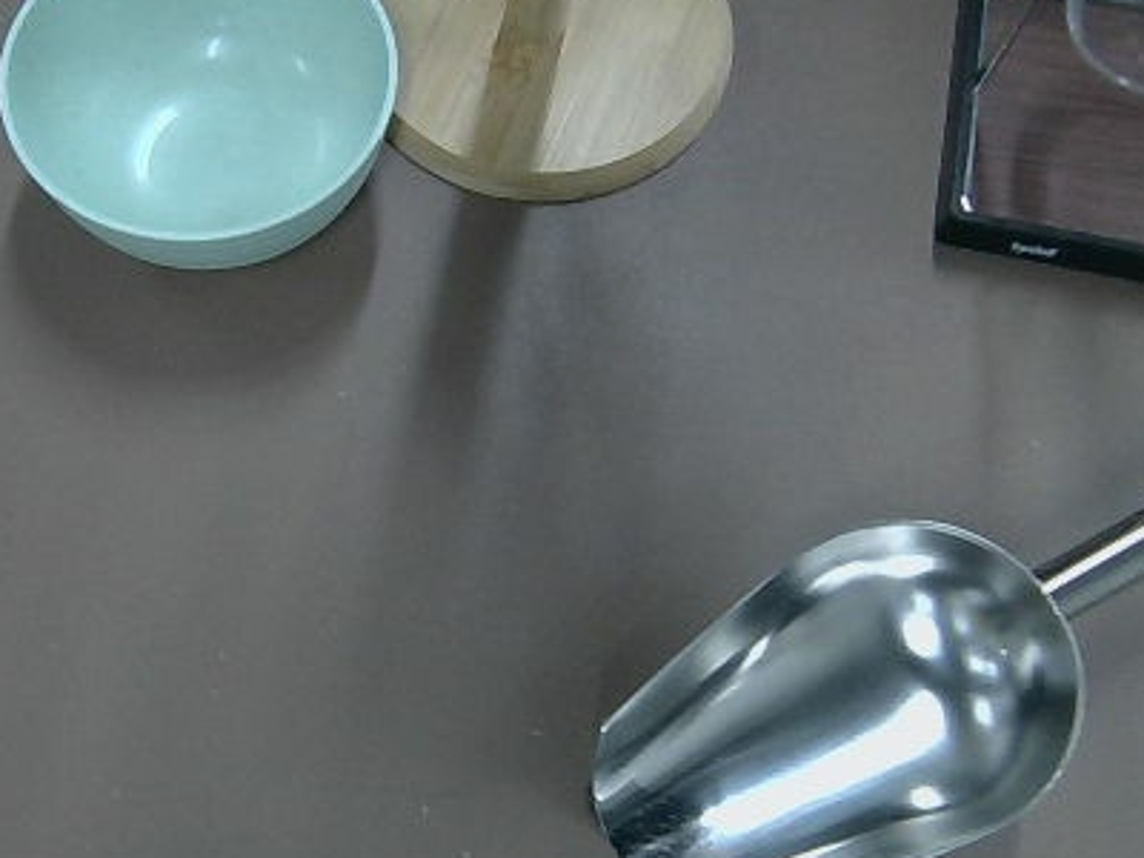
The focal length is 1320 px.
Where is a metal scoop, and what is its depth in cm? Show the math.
Position in the image: (870, 716)
Edges: (919, 524), (1017, 817)
Size in the image = √((1017 − 919)² + (817 − 524)²) = 309 px
Actual size ≈ 9.2 cm
Depth = focal length × actual size ÷ size in the image = 1320 × 9.2 ÷ 309 = 39.3 cm
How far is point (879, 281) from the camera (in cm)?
49.0
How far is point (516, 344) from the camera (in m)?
0.482
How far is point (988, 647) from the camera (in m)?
0.406
